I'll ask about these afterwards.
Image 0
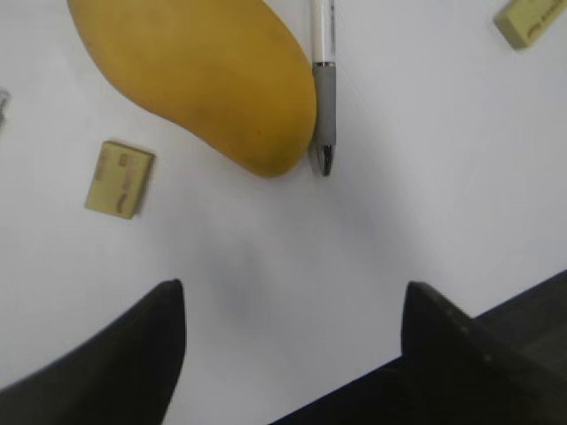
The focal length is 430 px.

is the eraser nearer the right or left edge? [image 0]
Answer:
left
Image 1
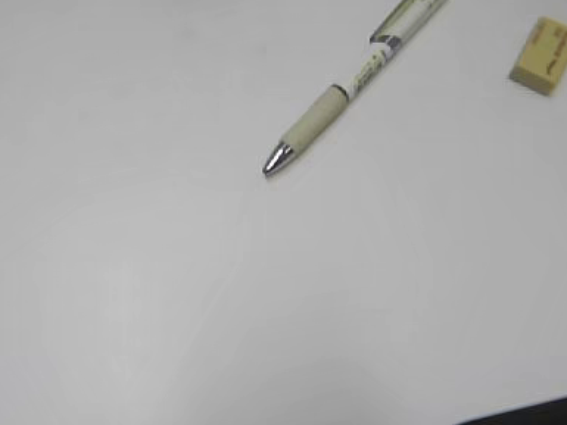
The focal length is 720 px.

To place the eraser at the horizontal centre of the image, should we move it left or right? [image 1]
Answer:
left
